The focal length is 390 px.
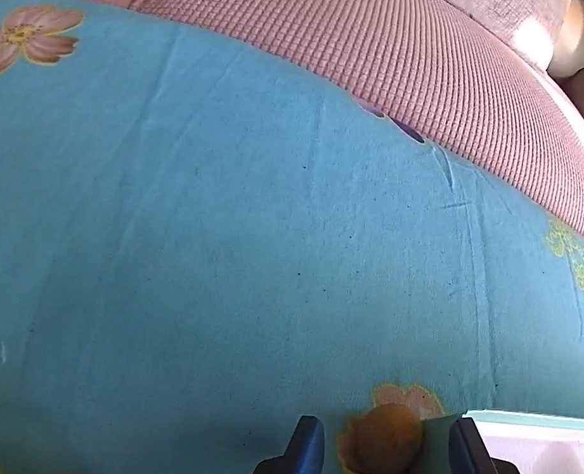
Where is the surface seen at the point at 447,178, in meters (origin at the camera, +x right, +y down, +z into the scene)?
(0.096, -0.040, 0.233)

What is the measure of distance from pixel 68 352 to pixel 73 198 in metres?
0.06

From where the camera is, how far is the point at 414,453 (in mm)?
116

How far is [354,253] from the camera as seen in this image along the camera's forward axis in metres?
0.17

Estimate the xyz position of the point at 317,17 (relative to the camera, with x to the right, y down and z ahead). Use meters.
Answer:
(0.010, -0.188, 0.294)

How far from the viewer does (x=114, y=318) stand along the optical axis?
121 millimetres

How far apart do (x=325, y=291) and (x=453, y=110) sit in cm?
22.7

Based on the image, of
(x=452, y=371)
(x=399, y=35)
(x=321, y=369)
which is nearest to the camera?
(x=321, y=369)

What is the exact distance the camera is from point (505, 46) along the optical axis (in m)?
0.49

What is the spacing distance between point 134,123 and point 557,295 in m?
0.28

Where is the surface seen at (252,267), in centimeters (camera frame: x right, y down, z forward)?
(-1.5, 1.1, 15.0)

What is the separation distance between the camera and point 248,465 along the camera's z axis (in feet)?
0.36

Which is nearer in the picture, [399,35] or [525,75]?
[399,35]

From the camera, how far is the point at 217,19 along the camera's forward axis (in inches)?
10.25

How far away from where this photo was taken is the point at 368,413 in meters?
0.13

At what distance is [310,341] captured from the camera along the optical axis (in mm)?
143

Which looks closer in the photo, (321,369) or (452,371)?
(321,369)

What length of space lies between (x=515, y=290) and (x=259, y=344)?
164mm

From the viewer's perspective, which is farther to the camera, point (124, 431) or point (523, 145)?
point (523, 145)

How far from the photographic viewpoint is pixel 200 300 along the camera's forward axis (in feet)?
0.44

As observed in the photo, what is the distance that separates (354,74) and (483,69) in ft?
0.66

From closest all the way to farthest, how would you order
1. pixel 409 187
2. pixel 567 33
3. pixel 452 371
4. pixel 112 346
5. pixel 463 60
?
1. pixel 112 346
2. pixel 452 371
3. pixel 409 187
4. pixel 463 60
5. pixel 567 33

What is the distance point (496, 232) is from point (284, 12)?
0.24m
